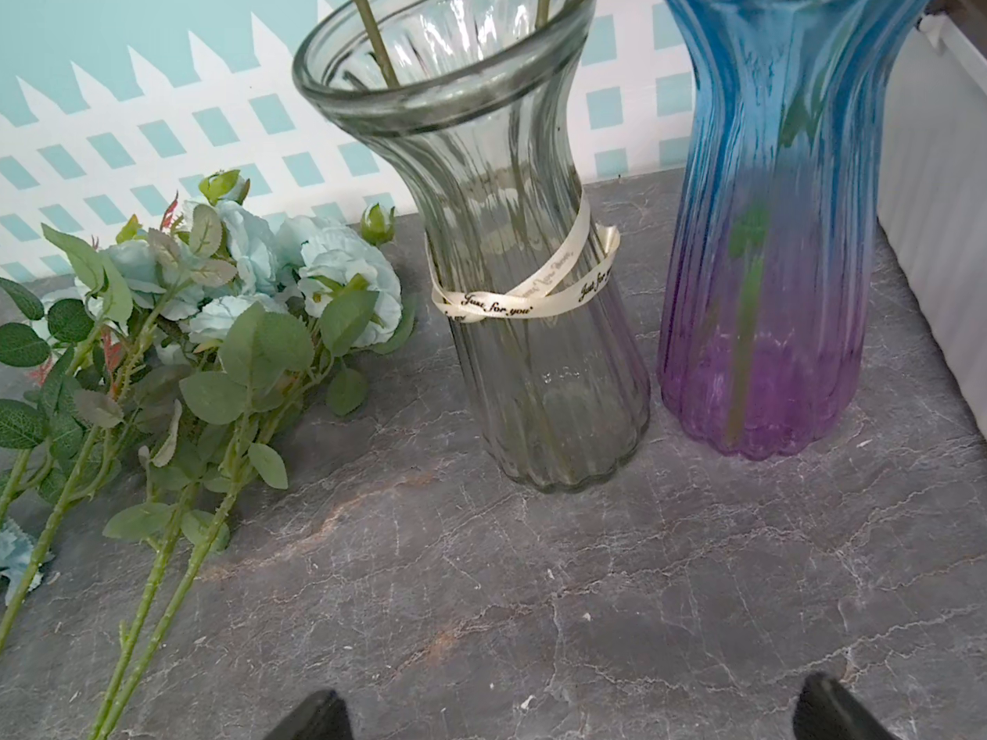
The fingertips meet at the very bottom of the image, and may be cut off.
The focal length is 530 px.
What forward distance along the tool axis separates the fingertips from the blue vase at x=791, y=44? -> 11.7 centimeters
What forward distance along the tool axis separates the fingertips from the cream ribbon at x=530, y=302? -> 14.6 centimeters
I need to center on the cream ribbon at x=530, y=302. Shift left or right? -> Left
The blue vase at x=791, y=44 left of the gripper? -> Nope
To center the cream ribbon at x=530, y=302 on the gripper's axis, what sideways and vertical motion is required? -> 1.5 centimeters to the left, 3.8 centimeters up
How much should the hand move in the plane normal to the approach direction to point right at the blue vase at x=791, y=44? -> 6.3 centimeters to the right, 11.3 centimeters up
